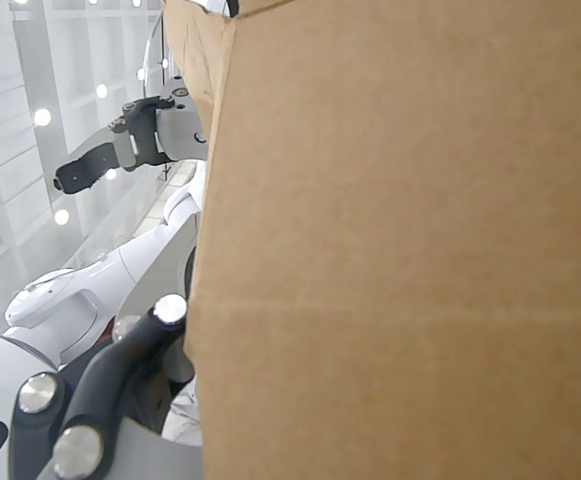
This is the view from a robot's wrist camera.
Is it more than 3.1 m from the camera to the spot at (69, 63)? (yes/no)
yes
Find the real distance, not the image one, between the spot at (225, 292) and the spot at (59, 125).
5.74 m
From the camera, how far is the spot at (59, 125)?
4.42 m
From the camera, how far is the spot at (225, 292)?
0.06 m
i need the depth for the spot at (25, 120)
3.92 m
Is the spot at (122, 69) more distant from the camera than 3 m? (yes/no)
yes
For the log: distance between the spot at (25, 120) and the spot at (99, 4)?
2.47 m
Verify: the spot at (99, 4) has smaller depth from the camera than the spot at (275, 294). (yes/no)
no
